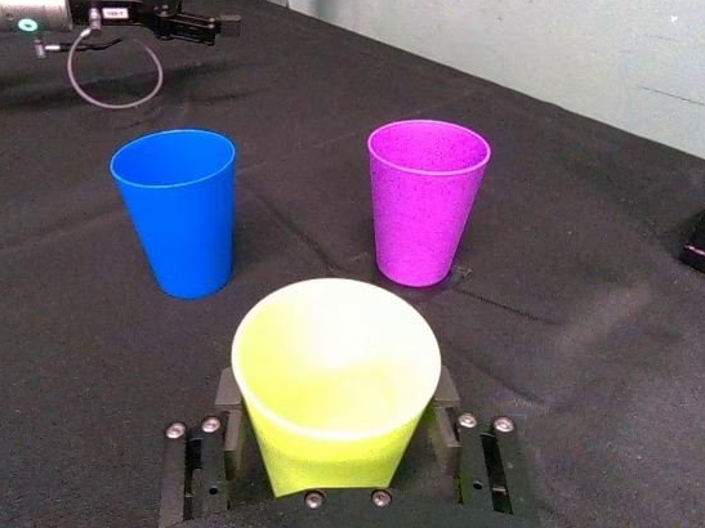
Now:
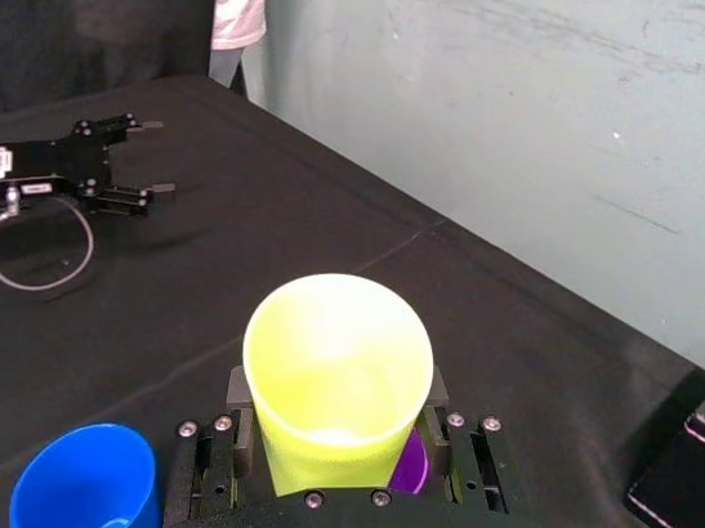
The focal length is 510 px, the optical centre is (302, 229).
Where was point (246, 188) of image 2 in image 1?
[301, 65]
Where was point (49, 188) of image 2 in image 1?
[126, 14]
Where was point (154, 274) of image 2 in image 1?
[216, 114]
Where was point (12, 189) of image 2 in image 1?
[93, 10]
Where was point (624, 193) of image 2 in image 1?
[680, 80]
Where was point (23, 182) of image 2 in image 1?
[104, 3]
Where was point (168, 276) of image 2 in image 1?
[229, 116]
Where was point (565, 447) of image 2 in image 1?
[617, 224]
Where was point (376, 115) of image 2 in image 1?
[424, 41]
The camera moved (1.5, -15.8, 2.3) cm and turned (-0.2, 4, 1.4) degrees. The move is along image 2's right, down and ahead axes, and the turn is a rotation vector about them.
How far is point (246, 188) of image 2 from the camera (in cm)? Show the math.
In image 1: (301, 65)
Lens distortion: small
Corrected for the turn = (301, 65) rotated by (0.2, -4, -1.4) degrees = (261, 63)
Parallax in y = 63 - 188 = -125 px
Pixels from centre = 63 - 229 = -166 px
Depth = (focal length * move down - pixels from centre * move ahead) / parallax = (510 * (-15.8) - (-166) * 2.3) / (-125) = (-8058 - (-381.8)) / (-125) = -7676.2 / (-125) = 61.4 cm
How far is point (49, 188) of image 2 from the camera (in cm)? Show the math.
In image 1: (126, 14)
Lens distortion: small
Corrected for the turn = (126, 14) rotated by (0.2, -4, -1.4) degrees = (79, 11)
Parallax in y = 11 - 188 = -177 px
Pixels from centre = 11 - 229 = -218 px
Depth = (focal length * move down - pixels from centre * move ahead) / parallax = (510 * (-15.8) - (-218) * 2.3) / (-177) = (-8058 - (-501.4)) / (-177) = -7556.6 / (-177) = 42.7 cm
